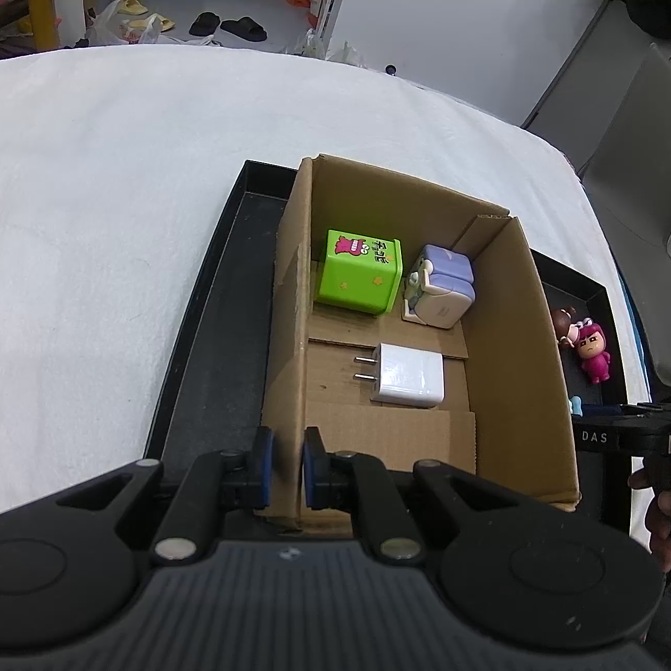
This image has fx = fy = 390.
In which direction, right or left, would the purple toy-like charger at (442, 288) travel across the frame if it were brought toward the middle?
Left.
For a person standing where the camera is and facing the same way, which hand, right or left, is farther from the open cardboard box at (525, 320)?
Left.
Gust hitting the open cardboard box at (525, 320) on its centre-facing side: would it move left or right in the photo?
Right.
